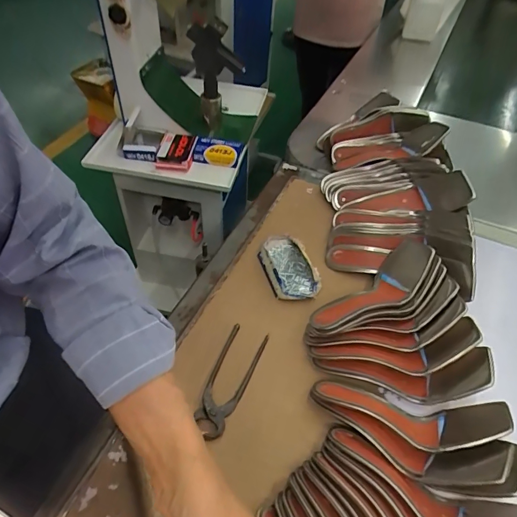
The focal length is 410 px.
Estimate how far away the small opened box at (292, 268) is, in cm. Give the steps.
Opposite edges: (275, 236), (304, 299)
Real size ≈ 11.7 cm
Apparent size = √((304 - 275)² + (299 - 236)²) = 69 px
Distance = focal length · real size / apparent size = 410 · 11.7 / 69 = 69.5 cm
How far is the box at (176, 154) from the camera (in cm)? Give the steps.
Opposite edges: (178, 134), (173, 170)
Real size ≈ 9.4 cm
Apparent size = √((178 - 173)² + (170 - 134)²) = 36 px
Distance = focal length · real size / apparent size = 410 · 9.4 / 36 = 107.1 cm
